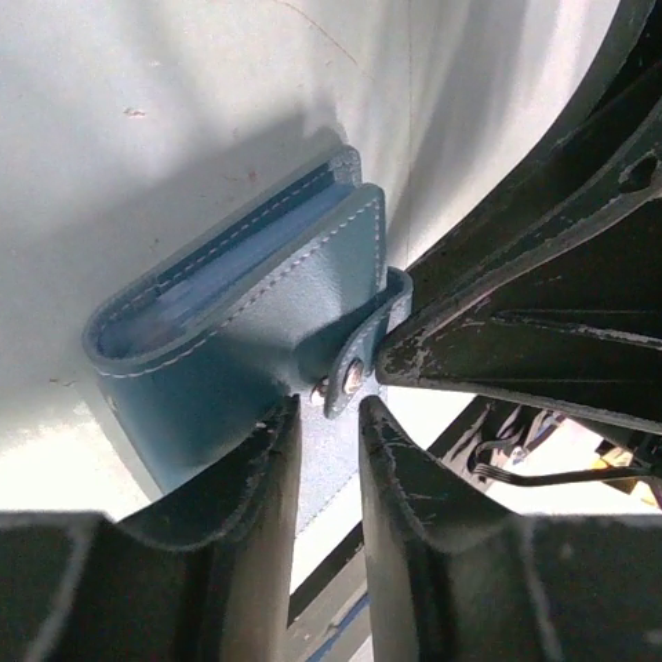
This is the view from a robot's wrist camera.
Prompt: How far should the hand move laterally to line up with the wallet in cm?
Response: left: 1.5

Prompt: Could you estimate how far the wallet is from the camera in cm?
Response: 12.2

